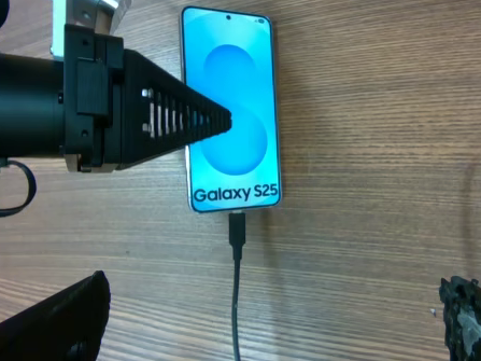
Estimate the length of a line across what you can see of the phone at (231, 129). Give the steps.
True size ≈ 14.4 cm
Endpoints: (225, 11), (235, 208)
Size in pixels = sqrt((235 - 225)^2 + (208 - 11)^2) = 197 px
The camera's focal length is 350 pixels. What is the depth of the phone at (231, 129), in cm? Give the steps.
Depth = focal length * true size / size in pixels = 350 * 14.4 / 197 = 25.6 cm
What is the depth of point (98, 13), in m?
0.204
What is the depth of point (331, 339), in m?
0.262
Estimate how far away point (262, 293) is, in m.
0.281
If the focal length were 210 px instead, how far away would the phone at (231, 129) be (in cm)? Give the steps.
Depth = focal length * true size / size in pixels = 210 * 14.4 / 197 = 15.4 cm
